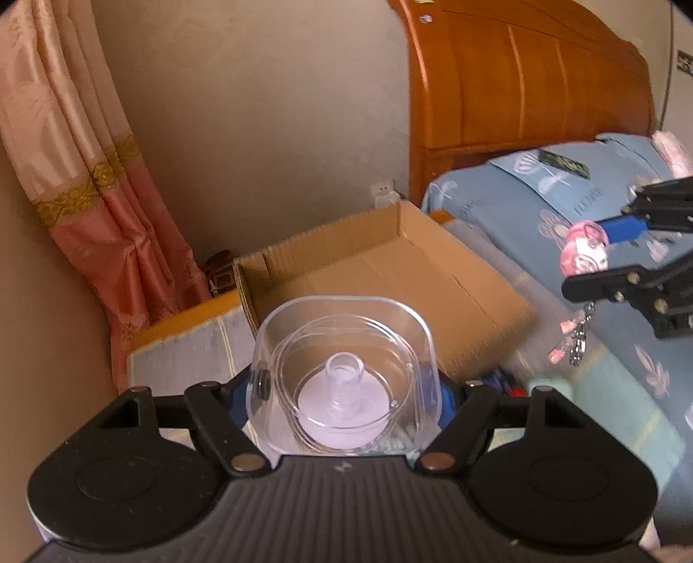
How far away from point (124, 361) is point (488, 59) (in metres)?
1.196

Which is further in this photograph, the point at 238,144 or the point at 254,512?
the point at 238,144

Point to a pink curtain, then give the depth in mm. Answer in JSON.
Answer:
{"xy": [87, 173], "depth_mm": 382}

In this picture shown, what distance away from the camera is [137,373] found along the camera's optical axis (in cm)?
35.5

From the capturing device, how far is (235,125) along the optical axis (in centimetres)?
74.2

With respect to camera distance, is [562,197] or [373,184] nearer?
[562,197]

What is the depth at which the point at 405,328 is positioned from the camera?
5.95 inches

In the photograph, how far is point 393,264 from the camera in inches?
17.38

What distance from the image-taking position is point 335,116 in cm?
82.4

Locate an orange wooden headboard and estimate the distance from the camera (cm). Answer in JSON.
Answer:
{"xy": [519, 73], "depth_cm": 70.5}

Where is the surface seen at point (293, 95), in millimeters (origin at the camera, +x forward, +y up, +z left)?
(741, 522, 130)

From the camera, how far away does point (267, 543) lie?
0.125 ft

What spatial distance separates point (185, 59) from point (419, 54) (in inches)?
22.65

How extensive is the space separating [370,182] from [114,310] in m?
0.837

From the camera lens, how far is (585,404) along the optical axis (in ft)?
0.899

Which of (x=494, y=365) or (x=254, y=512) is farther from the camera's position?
(x=494, y=365)

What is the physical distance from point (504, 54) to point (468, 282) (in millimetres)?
811

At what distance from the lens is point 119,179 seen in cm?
47.8

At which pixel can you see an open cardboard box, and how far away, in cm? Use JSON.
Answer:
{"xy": [390, 277], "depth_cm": 42.3}

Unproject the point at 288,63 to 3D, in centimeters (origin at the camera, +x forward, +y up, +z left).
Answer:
(67.7, 58.7, 14.0)
